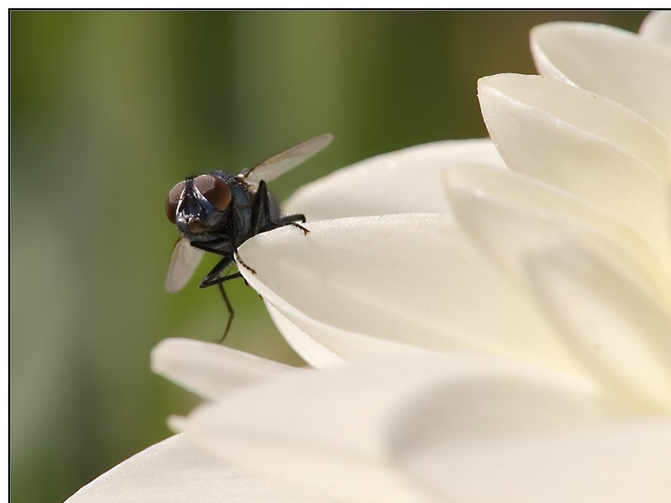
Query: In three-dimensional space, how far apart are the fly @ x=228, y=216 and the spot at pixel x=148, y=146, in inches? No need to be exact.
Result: My estimate is 1 inch.
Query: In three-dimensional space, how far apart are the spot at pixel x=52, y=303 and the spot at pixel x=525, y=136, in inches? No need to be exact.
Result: My estimate is 2 inches.
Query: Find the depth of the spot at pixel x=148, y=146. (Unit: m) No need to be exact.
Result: It's roughly 0.10 metres from the lens.
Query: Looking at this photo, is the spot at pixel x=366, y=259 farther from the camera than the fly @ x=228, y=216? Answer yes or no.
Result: No
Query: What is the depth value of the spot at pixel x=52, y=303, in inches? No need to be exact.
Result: It's 4 inches away.
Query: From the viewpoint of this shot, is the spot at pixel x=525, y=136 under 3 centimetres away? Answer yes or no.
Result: No
